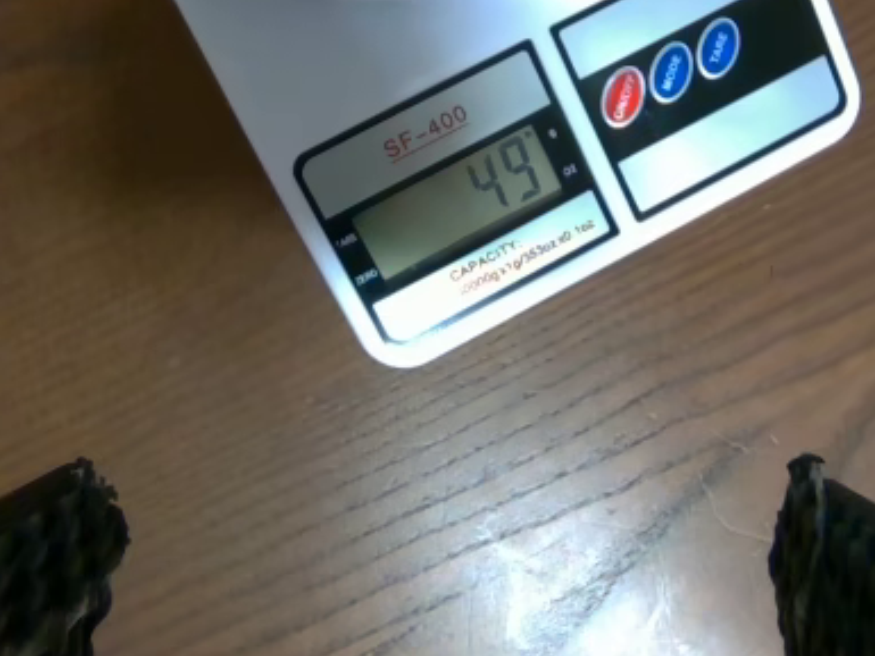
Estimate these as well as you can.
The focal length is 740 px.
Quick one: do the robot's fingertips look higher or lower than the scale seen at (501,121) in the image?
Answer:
Lower.
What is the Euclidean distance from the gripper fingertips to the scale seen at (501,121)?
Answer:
11.5 centimeters.
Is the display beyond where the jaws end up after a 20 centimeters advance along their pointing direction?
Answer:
No.
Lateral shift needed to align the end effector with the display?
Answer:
Right: 1.3 centimeters.
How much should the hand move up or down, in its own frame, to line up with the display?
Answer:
Up: 0.7 centimeters.
